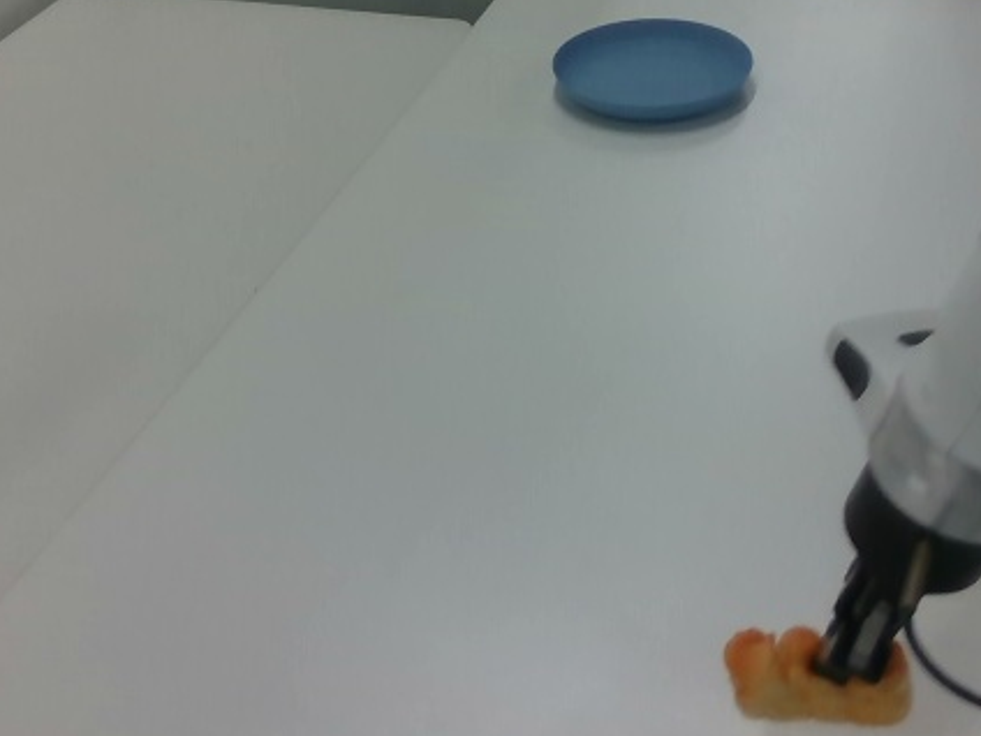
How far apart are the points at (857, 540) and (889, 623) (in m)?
0.046
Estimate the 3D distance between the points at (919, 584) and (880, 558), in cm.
2.2
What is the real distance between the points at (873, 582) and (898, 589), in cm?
1.5
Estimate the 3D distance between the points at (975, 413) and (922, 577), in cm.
11.4
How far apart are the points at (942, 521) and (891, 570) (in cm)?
5.4
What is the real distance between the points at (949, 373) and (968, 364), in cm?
1.7
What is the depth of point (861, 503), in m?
0.693
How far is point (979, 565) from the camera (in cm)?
67.8
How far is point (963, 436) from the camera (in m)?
0.611
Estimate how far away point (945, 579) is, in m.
0.680
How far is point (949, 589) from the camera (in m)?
0.687
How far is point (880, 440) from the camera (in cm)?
66.2
